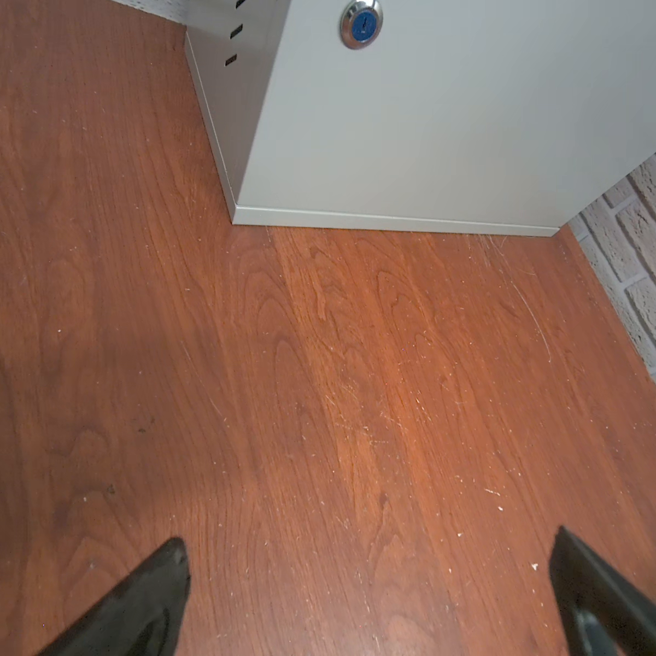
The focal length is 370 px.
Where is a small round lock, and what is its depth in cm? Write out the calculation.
Position in the image: (361, 35)
Edge pixels: (340, 24), (381, 24)
Size in the image = 381 - 340 = 41 px
Real size ~ 2.5 cm
Depth = focal length * real size / size in the image = 370 * 2.5 / 41 = 22.6 cm
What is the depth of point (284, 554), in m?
0.245
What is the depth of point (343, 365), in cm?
32.5
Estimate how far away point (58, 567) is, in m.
0.192
